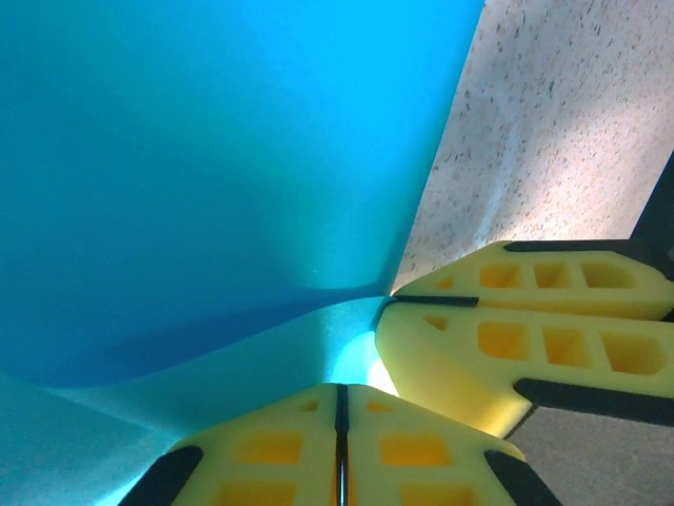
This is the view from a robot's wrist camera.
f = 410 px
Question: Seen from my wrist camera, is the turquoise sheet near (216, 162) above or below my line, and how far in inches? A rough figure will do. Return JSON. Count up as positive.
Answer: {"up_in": 2}

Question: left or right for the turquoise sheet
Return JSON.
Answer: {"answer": "left"}

